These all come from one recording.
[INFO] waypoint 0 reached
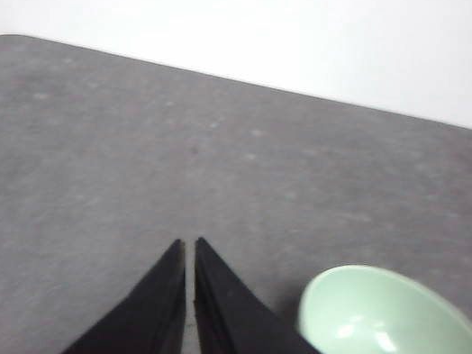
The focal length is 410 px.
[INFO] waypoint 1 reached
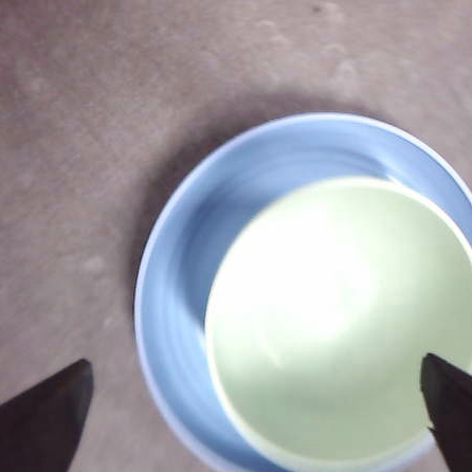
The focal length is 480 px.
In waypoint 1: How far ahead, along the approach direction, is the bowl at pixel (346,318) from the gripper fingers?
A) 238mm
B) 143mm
B
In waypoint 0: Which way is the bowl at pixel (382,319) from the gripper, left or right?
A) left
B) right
B
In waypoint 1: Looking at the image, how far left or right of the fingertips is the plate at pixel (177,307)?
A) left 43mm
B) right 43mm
A
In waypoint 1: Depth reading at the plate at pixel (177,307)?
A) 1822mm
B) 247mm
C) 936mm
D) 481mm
B
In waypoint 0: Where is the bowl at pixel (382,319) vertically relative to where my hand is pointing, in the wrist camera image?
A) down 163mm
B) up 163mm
A
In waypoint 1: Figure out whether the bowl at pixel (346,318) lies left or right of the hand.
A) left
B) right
B
